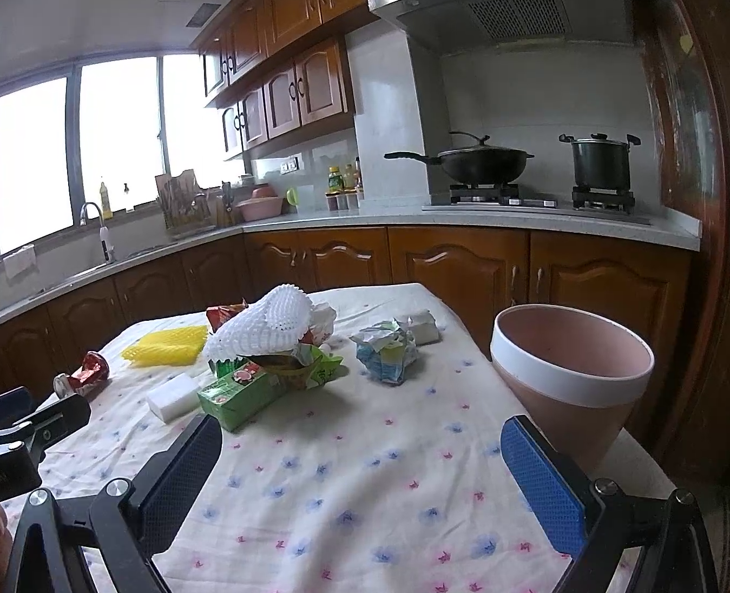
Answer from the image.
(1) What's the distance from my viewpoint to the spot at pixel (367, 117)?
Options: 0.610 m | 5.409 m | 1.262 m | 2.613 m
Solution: 1.262 m
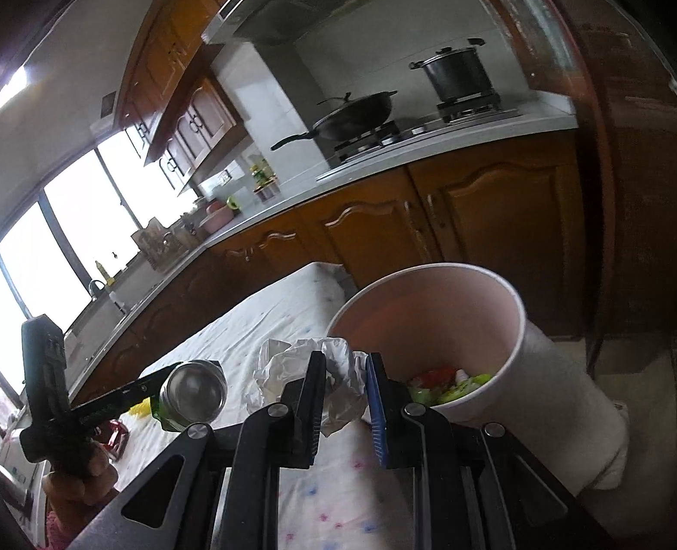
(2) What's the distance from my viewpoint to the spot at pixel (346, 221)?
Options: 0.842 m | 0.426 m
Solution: 0.842 m
